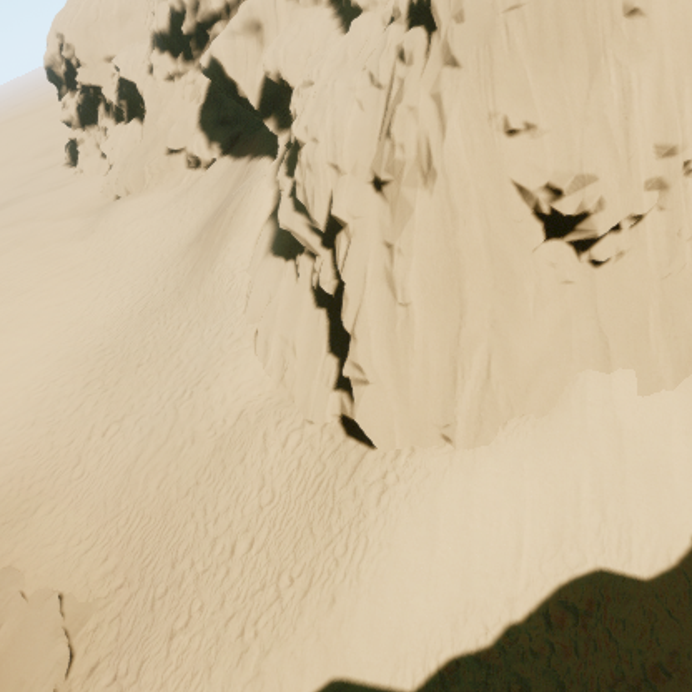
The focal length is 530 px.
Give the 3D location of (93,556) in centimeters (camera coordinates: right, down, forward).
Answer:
(-671, 555, 1660)

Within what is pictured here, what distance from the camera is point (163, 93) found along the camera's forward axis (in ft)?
139

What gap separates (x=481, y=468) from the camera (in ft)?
41.1

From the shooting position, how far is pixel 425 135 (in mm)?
13333

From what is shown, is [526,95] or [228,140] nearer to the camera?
[526,95]

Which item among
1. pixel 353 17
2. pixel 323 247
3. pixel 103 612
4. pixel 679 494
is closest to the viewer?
pixel 679 494

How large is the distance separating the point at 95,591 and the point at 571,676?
11980 mm

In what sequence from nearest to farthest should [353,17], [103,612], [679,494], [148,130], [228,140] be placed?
[679,494] → [103,612] → [353,17] → [228,140] → [148,130]

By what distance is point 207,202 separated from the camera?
31.8m

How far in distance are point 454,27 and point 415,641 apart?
14.5m

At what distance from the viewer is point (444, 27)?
13.4 m

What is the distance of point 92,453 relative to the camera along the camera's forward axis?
1919cm

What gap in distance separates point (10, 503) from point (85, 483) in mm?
2317

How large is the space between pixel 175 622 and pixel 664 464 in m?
11.8

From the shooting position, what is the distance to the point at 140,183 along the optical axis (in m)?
40.6

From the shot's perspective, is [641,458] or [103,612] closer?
[641,458]

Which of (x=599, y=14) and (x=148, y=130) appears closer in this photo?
(x=599, y=14)

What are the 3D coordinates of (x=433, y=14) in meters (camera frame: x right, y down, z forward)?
(2.51, -9.60, 13.99)

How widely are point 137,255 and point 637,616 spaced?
1118 inches

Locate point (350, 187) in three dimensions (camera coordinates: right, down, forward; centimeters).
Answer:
(17, -495, 1599)

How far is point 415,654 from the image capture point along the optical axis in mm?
11167

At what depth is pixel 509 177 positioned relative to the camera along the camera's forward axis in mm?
12971

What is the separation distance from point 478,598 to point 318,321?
9152 mm
